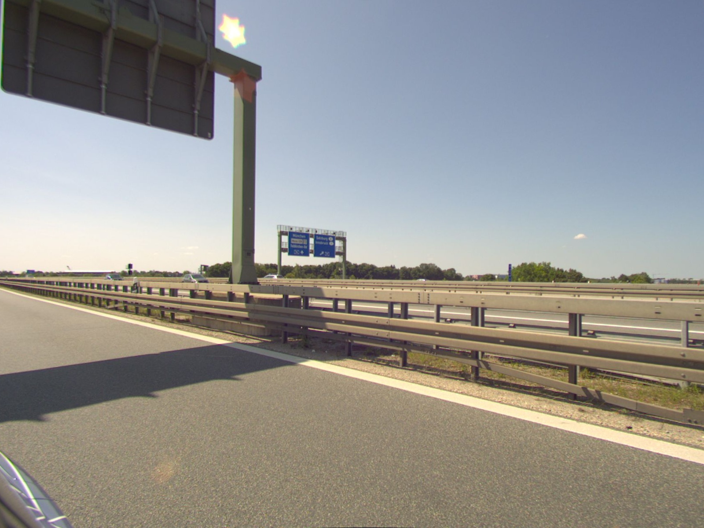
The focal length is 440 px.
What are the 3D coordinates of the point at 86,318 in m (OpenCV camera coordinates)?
(-8.85, 1.75, 14.88)

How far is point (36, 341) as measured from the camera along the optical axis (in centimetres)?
986

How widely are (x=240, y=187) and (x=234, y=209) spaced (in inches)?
24.7

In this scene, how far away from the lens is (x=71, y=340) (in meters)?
9.84

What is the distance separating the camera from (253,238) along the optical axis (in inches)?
488

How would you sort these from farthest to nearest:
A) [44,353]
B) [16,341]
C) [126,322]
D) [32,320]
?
[32,320] > [126,322] > [16,341] > [44,353]

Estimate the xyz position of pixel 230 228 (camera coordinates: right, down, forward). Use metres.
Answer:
(-3.43, -0.96, 12.43)

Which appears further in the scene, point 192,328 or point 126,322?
point 126,322

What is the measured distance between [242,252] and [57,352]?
16.0ft

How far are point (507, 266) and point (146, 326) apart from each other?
54.3 meters

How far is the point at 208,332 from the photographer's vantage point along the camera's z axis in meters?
11.4

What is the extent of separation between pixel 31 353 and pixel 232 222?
5.53 meters

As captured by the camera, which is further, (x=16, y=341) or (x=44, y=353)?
(x=16, y=341)

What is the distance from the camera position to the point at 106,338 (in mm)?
10254

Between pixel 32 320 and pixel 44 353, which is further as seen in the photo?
pixel 32 320

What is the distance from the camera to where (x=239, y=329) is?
436 inches

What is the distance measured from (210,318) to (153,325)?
2090 mm

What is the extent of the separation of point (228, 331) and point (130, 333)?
2356mm

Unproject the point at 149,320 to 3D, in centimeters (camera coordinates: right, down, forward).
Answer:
(-651, 177, 1433)

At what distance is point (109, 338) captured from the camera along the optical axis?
402 inches

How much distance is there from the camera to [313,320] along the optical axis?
8099 mm

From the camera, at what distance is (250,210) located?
12303mm

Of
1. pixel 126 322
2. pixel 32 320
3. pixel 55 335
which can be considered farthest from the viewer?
pixel 32 320
